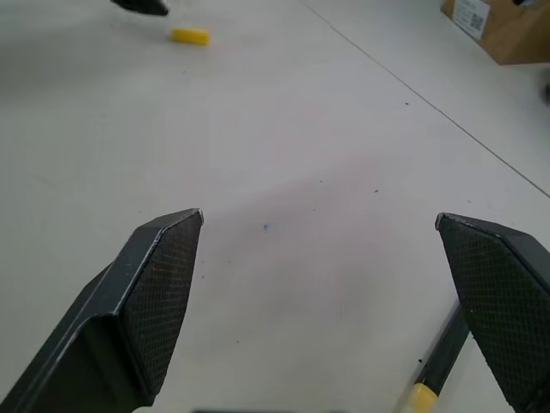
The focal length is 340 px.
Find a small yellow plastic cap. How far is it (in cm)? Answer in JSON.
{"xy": [199, 36], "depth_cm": 30.7}
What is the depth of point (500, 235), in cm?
7.4
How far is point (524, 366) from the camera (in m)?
0.065
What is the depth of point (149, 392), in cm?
6.7
